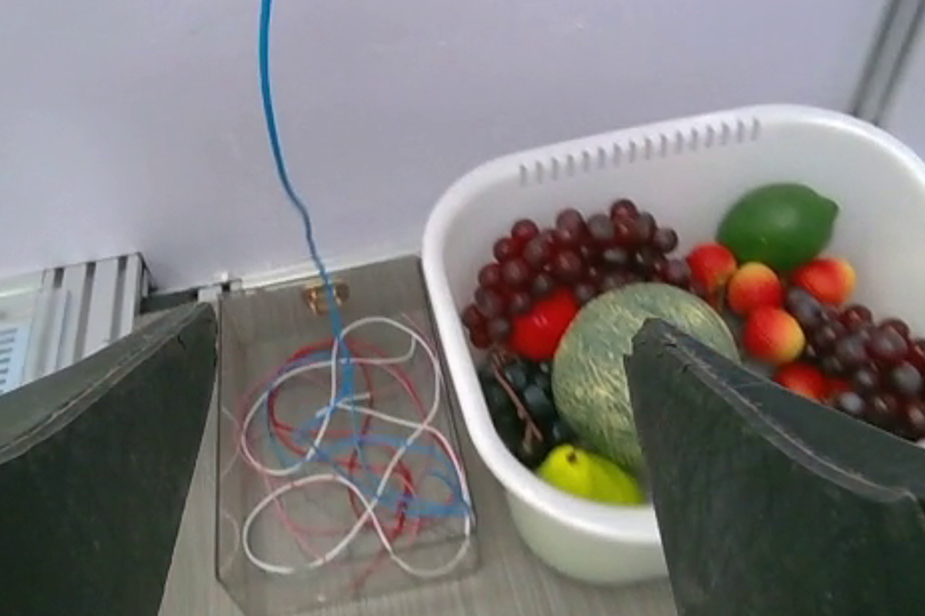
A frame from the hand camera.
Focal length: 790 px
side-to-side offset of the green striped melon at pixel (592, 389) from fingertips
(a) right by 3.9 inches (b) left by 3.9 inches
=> a
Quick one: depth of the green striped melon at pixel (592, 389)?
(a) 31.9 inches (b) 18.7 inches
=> b
